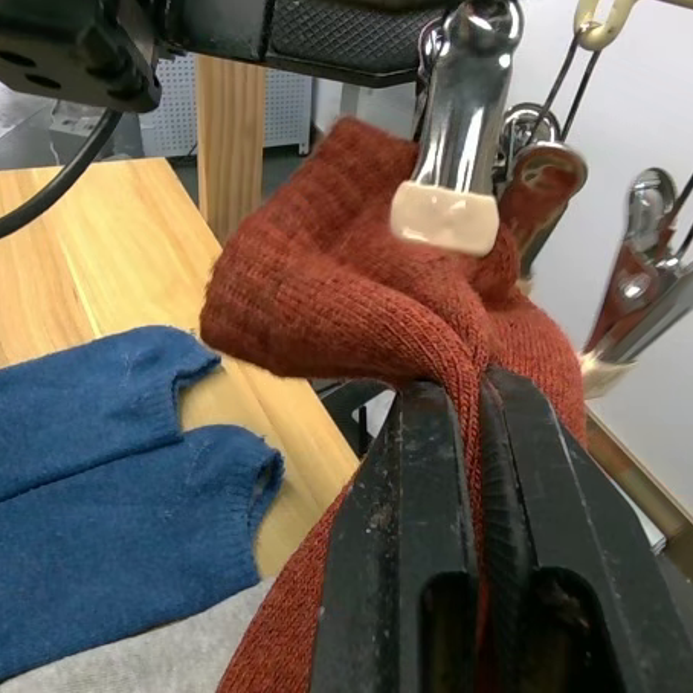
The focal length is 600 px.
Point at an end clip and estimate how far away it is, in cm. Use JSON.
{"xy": [455, 104], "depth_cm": 11.4}
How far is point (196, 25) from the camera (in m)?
0.120
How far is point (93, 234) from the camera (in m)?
0.430
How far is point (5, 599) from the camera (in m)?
0.238
